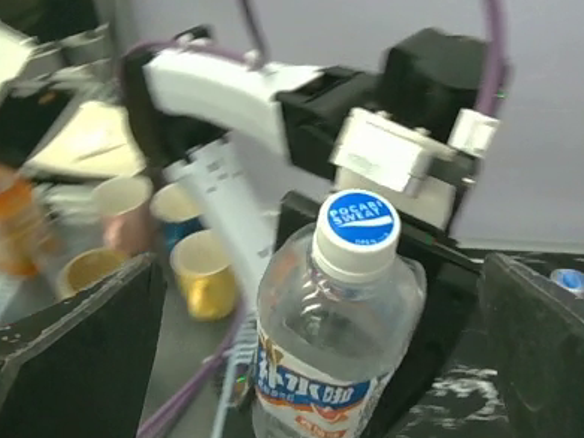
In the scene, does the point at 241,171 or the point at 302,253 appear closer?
the point at 302,253

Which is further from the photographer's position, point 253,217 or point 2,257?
point 2,257

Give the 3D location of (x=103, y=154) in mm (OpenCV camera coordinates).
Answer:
(-344, -119, 1088)

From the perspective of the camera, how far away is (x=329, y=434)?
26.4cm

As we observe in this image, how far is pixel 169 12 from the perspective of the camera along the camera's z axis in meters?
0.767

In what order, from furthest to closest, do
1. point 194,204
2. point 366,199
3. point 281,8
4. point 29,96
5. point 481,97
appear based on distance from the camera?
point 29,96 → point 281,8 → point 194,204 → point 481,97 → point 366,199

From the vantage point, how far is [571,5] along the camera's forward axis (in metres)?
0.683

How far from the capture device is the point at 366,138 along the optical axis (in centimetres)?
25.1

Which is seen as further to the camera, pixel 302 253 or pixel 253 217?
pixel 253 217

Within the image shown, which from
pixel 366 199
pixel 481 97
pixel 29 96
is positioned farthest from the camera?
pixel 29 96

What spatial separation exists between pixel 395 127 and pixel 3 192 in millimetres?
701

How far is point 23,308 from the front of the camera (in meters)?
0.855

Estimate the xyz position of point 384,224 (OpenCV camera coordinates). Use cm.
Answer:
(3.2, 0.2, 20.3)

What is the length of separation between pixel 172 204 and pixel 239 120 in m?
0.379

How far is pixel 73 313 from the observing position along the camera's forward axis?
10.4 centimetres

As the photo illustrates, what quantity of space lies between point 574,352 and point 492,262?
0.044 metres

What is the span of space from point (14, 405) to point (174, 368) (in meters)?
0.707

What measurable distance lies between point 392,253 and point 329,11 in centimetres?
60.1

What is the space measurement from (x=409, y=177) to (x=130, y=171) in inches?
34.38

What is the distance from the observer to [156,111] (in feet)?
1.809

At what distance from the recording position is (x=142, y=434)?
2.290 feet

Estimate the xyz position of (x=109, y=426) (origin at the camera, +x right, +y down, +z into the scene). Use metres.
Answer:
(-0.034, 0.039, 0.115)

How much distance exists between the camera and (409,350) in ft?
0.981
